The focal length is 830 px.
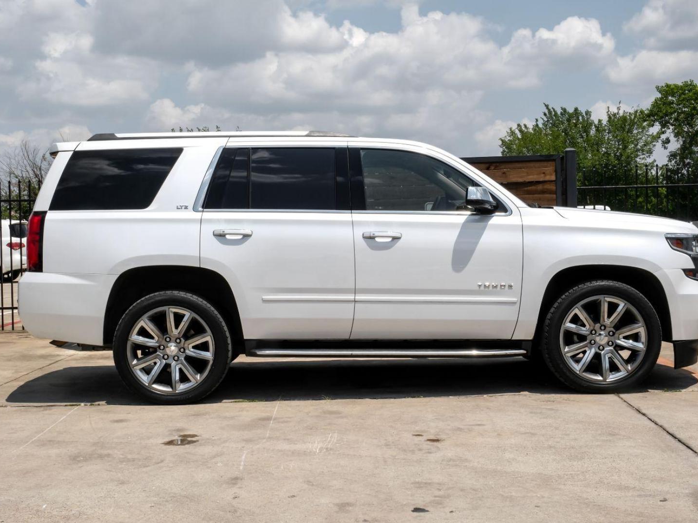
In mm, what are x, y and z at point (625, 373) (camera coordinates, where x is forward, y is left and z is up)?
(6176, -2076, -844)

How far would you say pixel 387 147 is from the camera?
20.7ft

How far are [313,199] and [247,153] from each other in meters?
0.63

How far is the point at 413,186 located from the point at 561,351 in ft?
5.44

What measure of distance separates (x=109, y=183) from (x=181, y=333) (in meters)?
1.26

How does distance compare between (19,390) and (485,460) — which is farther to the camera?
(19,390)

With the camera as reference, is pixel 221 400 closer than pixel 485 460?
No

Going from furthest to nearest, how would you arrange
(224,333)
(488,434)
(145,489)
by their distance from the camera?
(224,333) → (488,434) → (145,489)

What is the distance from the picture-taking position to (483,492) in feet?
13.3

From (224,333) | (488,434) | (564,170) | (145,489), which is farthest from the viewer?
(564,170)

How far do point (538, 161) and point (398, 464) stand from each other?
623 cm

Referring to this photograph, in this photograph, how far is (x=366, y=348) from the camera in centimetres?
613

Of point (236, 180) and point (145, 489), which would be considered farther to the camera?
point (236, 180)

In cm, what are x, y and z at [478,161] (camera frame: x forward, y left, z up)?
(980, -154, 119)

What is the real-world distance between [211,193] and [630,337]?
3.35 meters

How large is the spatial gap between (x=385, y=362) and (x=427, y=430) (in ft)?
9.53

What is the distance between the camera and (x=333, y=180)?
6.23m

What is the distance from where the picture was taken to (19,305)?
6.27 m

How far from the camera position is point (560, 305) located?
6.07 m

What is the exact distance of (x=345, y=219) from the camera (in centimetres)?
610

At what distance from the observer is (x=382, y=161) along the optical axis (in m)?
6.29

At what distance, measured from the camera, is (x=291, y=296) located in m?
6.05

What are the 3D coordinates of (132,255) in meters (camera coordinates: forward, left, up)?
(6.04, 1.58, 0.04)
